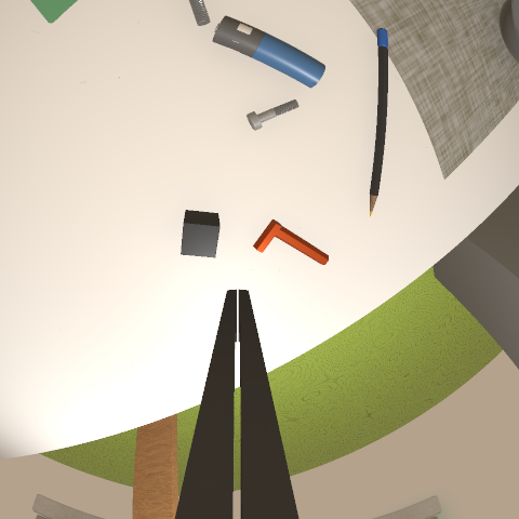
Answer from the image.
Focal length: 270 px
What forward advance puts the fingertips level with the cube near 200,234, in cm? Around 3.9 centimetres forward.
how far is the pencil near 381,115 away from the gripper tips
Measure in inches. Around 6.0 inches, I'd say.
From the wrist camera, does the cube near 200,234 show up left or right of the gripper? Left, I think.
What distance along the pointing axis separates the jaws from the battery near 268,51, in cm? That'd be 4.1 centimetres.
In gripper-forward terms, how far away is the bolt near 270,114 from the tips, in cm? 5.3 centimetres from the fingertips.
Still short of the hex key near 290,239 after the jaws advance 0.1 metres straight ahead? No
